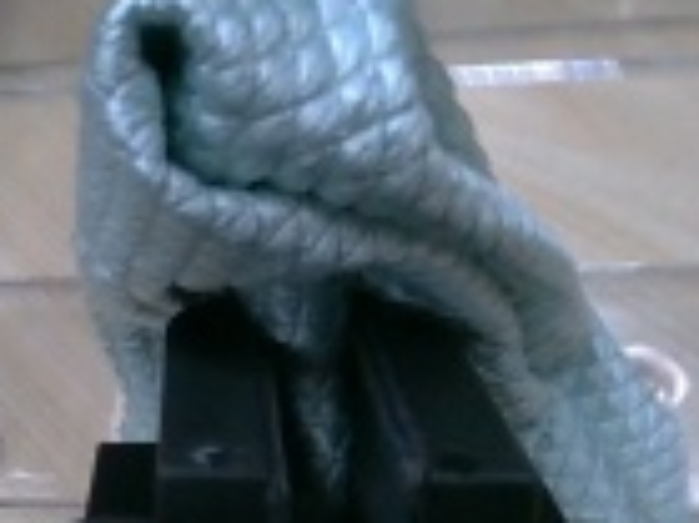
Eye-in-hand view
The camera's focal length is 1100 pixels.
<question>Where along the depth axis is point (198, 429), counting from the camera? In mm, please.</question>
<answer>77 mm</answer>
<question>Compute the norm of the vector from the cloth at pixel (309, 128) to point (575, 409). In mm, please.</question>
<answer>47 mm</answer>
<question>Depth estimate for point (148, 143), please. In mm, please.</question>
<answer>88 mm</answer>
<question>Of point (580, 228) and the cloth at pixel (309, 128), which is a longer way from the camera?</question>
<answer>Point (580, 228)</answer>
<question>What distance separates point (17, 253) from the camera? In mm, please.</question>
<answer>190 mm</answer>
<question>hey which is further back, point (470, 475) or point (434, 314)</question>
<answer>Point (434, 314)</answer>
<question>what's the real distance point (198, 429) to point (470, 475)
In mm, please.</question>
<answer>19 mm</answer>
